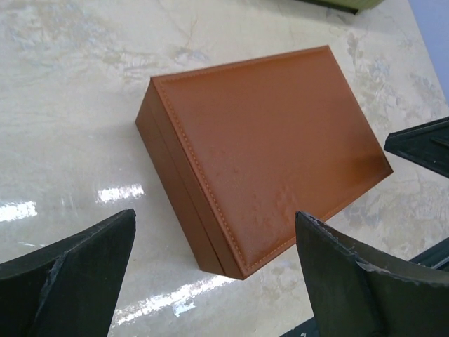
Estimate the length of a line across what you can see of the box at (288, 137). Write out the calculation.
Actual size ≈ 24.1 cm
Opposite edges: (166, 192), (359, 106)
Size in pixels = √((359 - 166)² + (192 - 106)²) = 211 px
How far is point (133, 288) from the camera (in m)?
0.248
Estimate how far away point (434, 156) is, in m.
0.231
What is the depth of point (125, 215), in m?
0.134
